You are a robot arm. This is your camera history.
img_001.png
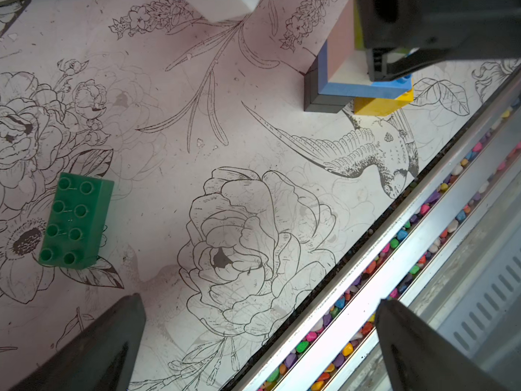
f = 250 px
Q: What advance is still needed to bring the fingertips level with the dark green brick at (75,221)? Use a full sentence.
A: Measured along the approach axis, the fingertips are short of the dark green brick at (75,221) by 0.085 m.
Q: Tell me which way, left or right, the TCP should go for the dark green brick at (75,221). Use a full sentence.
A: Horizontally, the dark green brick at (75,221) is offset from the gripper to the left.
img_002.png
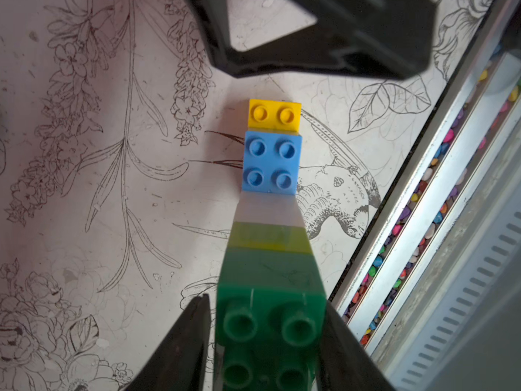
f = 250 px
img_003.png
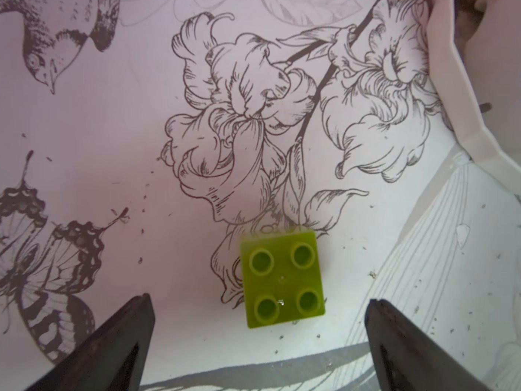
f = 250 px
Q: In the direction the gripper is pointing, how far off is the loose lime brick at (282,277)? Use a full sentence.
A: For the fingertips to be even with the loose lime brick at (282,277), the arm must advance 0.006 m.
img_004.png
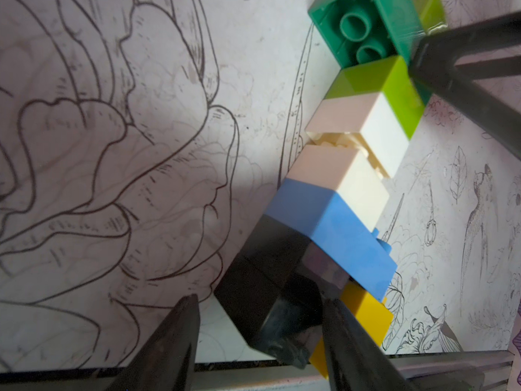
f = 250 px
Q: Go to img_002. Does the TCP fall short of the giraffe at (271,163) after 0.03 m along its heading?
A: Yep
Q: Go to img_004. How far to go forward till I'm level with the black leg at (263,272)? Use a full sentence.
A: Only counting the approach direction, the black leg at (263,272) is forward of the fingertip plane by 0.007 m.
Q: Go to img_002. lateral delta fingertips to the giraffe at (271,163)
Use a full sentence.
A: Seen from the wrist camera, the giraffe at (271,163) is offset from the fingertips by 0.006 m right.
